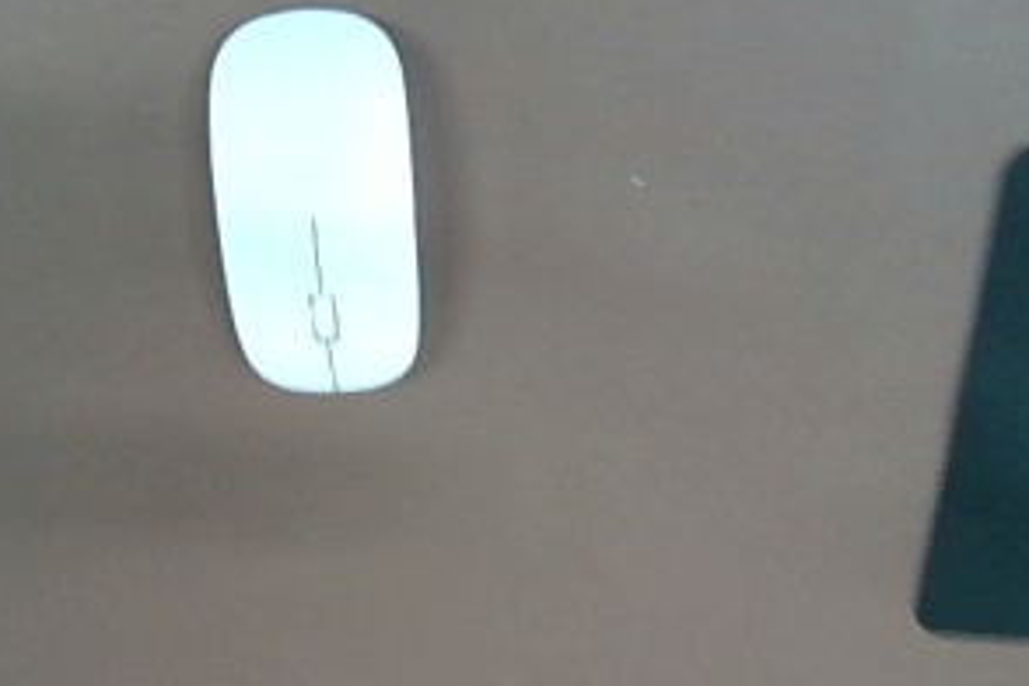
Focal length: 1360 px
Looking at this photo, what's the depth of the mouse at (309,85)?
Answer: ~38.5 cm.
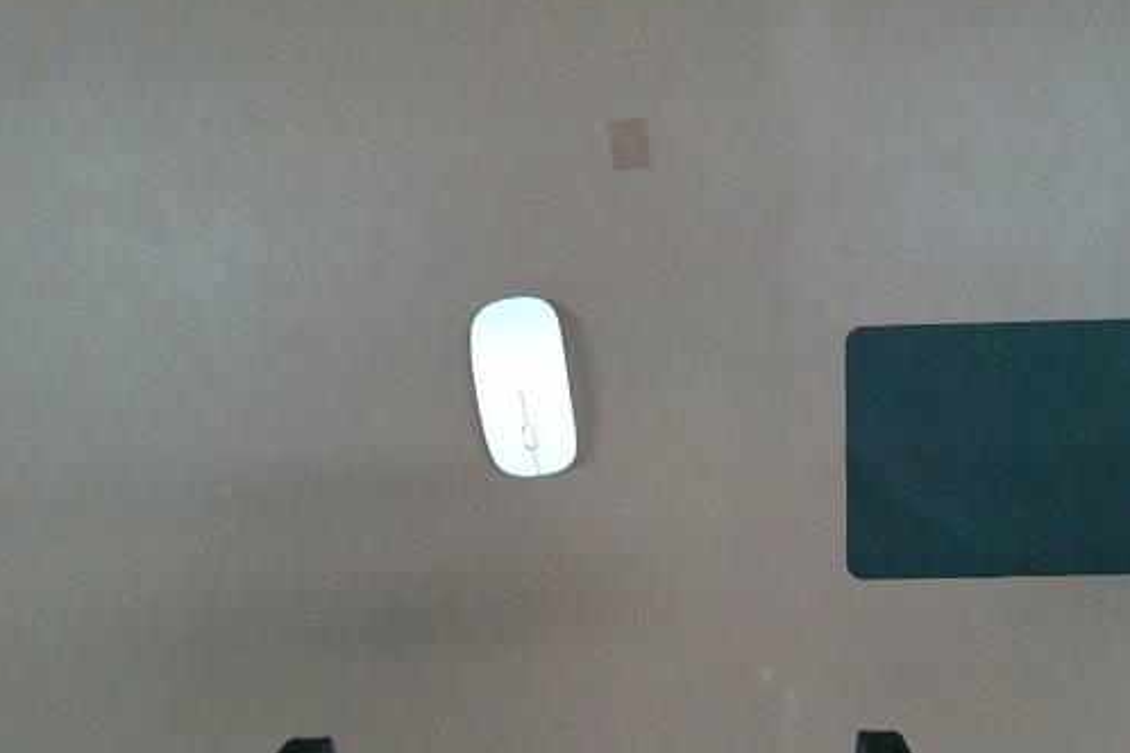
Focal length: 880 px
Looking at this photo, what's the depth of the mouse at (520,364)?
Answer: ~54.4 cm.
